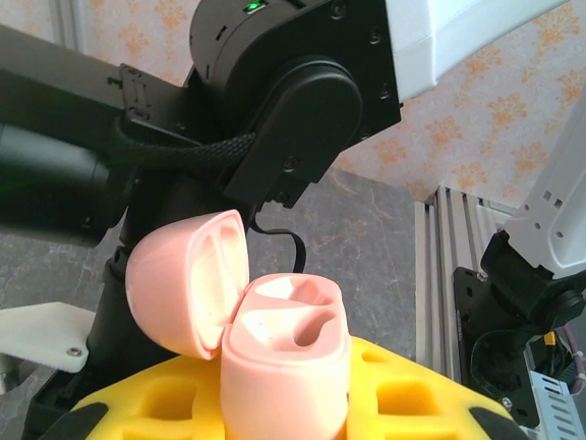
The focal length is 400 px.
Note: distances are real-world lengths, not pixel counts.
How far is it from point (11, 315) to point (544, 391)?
0.49 meters

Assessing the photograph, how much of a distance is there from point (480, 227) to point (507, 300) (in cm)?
25.4

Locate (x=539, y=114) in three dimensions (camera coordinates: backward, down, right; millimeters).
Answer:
(-615, -161, 377)

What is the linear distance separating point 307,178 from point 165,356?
9.7cm

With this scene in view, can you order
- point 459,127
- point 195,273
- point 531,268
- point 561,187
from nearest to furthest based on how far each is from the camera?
point 195,273, point 561,187, point 531,268, point 459,127

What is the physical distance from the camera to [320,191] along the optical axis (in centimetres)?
62.5

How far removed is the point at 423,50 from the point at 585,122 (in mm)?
213

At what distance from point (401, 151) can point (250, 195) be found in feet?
1.98

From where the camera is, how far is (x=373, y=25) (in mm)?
129

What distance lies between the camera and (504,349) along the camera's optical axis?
1.429ft

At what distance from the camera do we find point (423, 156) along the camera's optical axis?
696 millimetres

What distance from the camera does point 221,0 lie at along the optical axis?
15.2 cm

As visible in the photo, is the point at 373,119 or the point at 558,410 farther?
the point at 558,410

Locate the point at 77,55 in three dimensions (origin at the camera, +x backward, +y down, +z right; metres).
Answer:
(-0.145, -0.062, -0.081)

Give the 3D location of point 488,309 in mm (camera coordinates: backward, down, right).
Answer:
(-435, 95, 210)

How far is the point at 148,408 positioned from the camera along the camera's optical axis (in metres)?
0.06

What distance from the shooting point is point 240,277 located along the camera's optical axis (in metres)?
0.09

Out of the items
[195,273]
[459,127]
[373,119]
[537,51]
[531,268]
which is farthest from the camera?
[459,127]

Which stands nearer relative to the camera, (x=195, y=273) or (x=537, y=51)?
(x=195, y=273)

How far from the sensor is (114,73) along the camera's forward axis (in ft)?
0.49

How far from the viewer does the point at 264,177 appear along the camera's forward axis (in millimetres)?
140

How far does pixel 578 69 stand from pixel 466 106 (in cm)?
14.9

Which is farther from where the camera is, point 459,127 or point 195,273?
point 459,127
